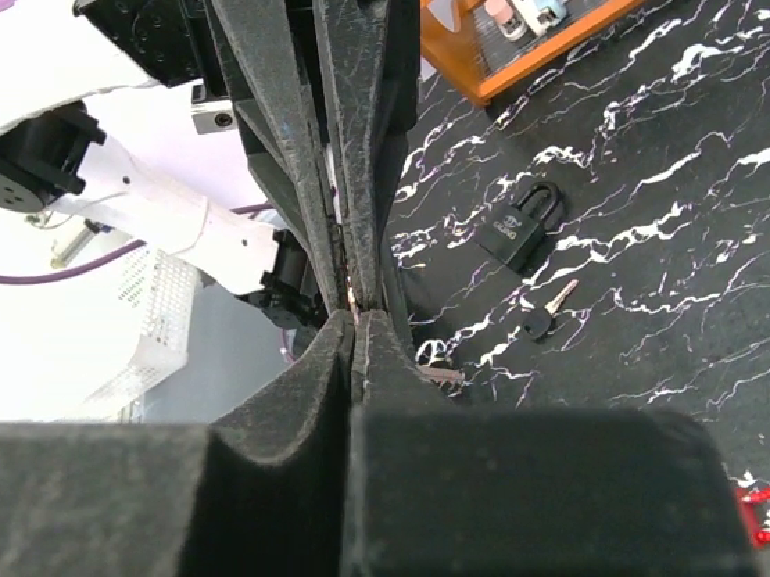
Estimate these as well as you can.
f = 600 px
How long is the small padlock?
1. 5.2 cm
2. 9.1 cm
2
What would you say the width of the small padlock is?
1. 1.0 cm
2. 2.9 cm
3. 1.7 cm
4. 4.9 cm
4
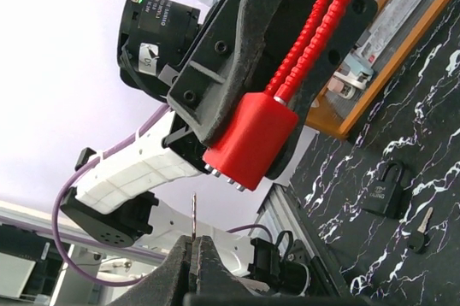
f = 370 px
What would you say the width of the black padlock is?
1. 10.4 cm
2. 4.7 cm
3. 22.8 cm
2
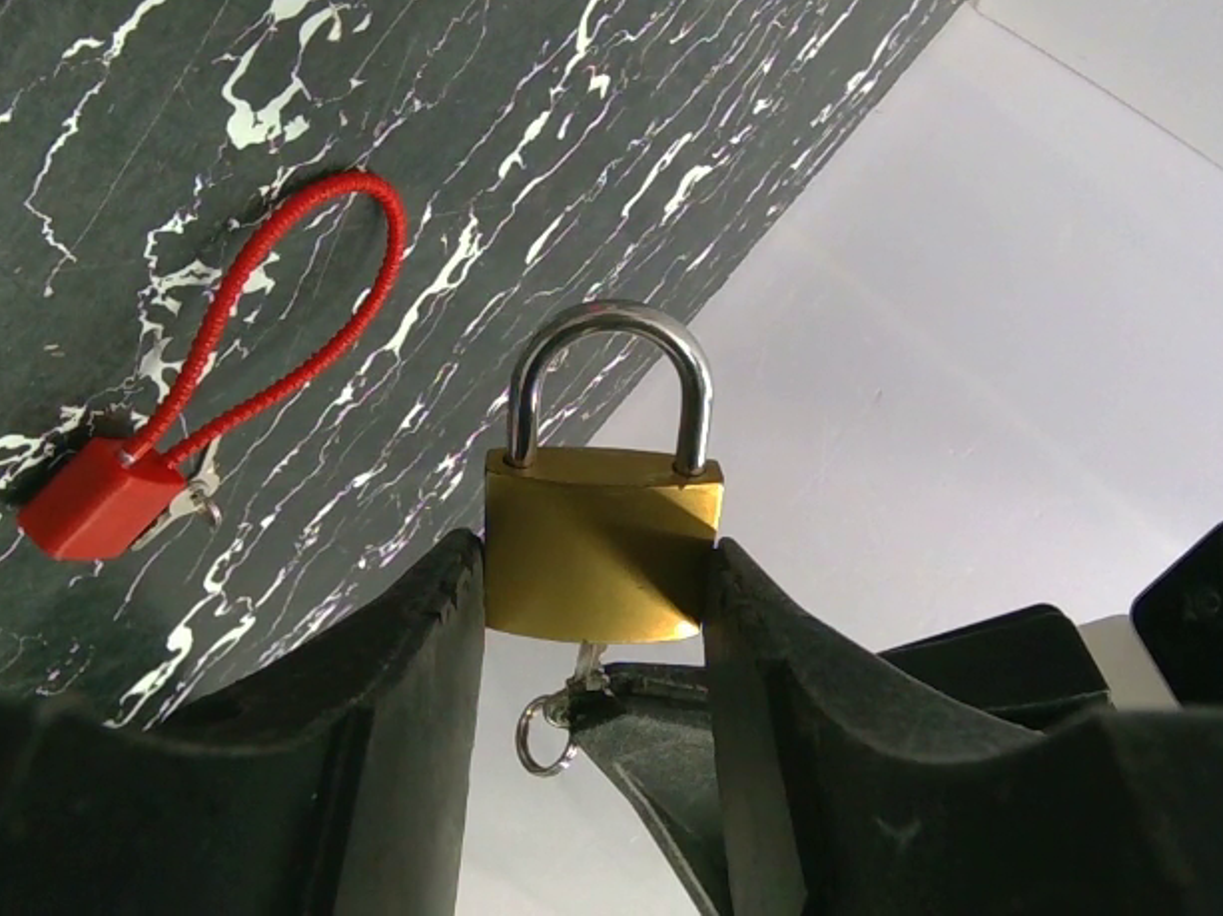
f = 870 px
What would you say the width of the padlock at (601, 515) is?
1. 3.7 cm
2. 2.6 cm
3. 5.1 cm
1
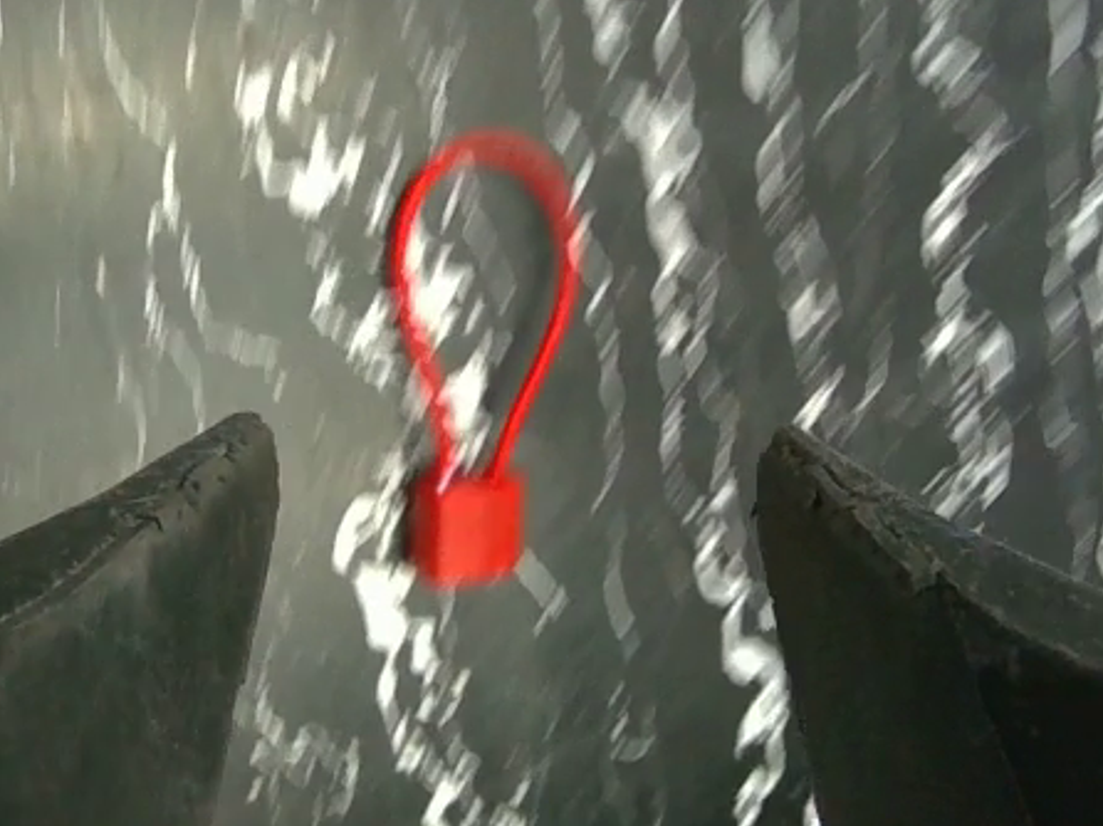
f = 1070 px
What would you say the width of the red padlock at (466, 515) is?
1. 0.7 cm
2. 2.1 cm
3. 3.6 cm
4. 1.3 cm
3
